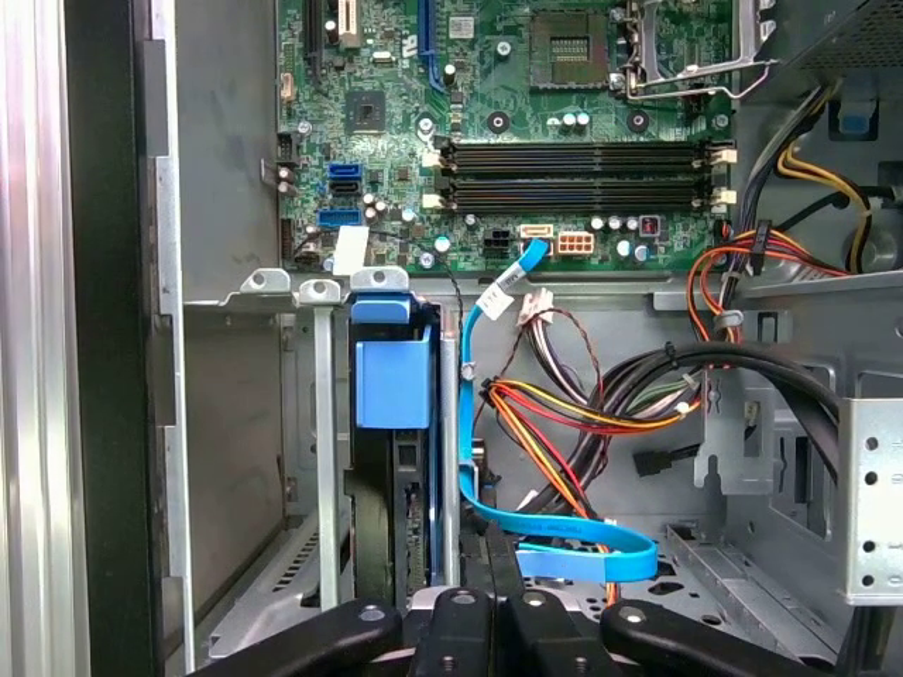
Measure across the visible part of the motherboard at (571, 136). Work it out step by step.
Real span ≈ 24.1 cm
Endpoints: (278, 136), (731, 136)
Apparent span = 731 - 278 = 453 px
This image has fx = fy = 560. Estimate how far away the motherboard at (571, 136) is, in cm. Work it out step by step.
Depth = focal length × real span / apparent span = 560 × 24.1 / 453 = 29.8 cm
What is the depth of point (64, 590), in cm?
33.7
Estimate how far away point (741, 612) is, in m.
0.222
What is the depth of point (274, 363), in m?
0.311
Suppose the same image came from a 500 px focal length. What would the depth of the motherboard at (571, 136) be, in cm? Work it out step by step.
Depth = focal length × real span / apparent span = 500 × 24.1 / 453 = 26.6 cm
